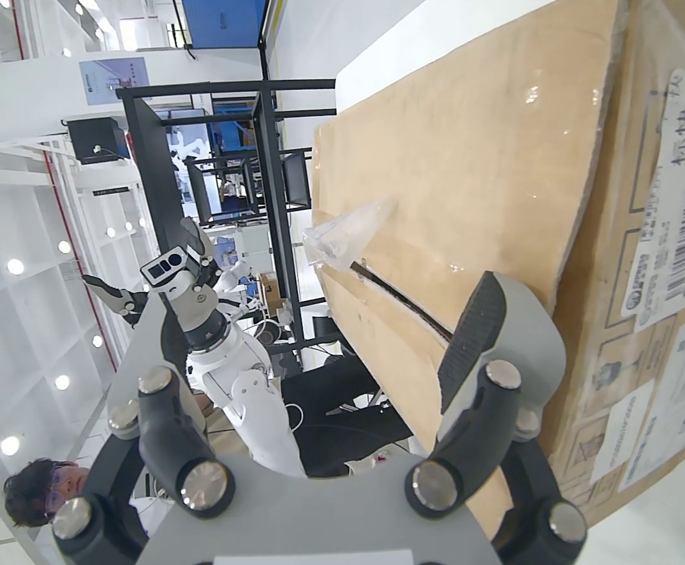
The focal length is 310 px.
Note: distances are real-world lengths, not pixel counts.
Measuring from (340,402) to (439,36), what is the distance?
1.003 metres

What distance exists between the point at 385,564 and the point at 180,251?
1.471ft

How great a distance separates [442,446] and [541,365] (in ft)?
0.106

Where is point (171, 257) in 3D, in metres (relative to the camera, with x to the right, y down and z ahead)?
(-0.240, -0.031, 0.421)

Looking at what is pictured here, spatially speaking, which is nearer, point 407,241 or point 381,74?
point 407,241

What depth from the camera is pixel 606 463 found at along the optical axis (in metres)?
0.138

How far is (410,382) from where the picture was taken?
0.726ft

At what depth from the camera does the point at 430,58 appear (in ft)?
1.204

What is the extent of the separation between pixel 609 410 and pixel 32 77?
4.245 meters

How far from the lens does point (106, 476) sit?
6.6 centimetres

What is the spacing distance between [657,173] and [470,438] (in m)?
0.097

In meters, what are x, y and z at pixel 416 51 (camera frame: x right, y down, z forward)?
(0.098, -0.307, 0.388)

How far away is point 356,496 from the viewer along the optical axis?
0.064m

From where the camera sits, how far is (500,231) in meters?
0.102

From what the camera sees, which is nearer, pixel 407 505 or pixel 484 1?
pixel 407 505

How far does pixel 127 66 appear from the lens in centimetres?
265.7

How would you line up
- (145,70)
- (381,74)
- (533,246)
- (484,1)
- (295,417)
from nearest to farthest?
(533,246) < (484,1) < (381,74) < (295,417) < (145,70)

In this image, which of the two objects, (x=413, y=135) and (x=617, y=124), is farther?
(x=413, y=135)

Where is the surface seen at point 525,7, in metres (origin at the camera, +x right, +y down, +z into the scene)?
(0.157, -0.233, 0.235)

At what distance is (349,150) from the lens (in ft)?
0.842

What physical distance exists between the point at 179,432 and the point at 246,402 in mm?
416

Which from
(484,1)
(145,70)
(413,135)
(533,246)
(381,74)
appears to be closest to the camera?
(533,246)

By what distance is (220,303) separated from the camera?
0.407 m
